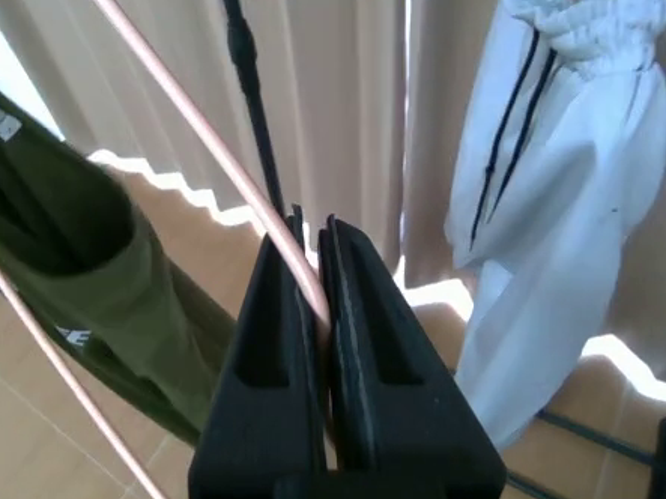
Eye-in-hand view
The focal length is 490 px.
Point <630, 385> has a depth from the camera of 107 cm.
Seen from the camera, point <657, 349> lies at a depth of 109 cm.
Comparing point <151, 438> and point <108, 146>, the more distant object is point <108, 146>.
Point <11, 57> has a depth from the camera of 122 cm.
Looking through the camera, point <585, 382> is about 108 cm away.
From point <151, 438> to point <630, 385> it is 105 cm.
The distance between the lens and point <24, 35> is 112 cm.
